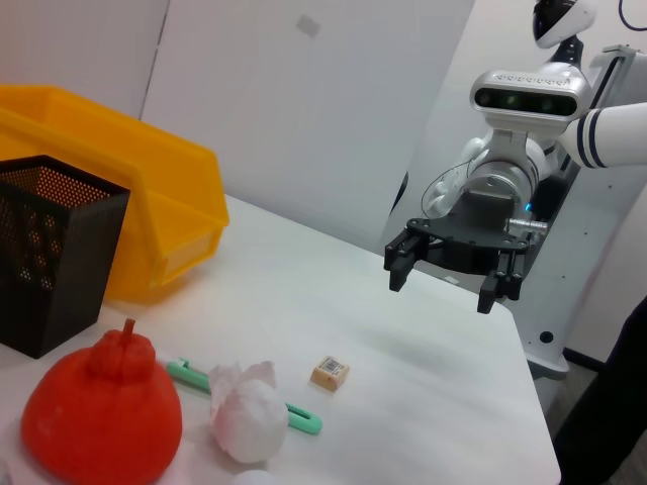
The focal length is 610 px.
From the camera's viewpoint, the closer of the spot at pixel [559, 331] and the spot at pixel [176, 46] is the spot at pixel [176, 46].
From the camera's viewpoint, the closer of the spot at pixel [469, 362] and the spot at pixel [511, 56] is the spot at pixel [469, 362].
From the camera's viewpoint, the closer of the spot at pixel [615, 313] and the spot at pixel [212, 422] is the spot at pixel [212, 422].
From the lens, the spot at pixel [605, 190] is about 1.98 m away.
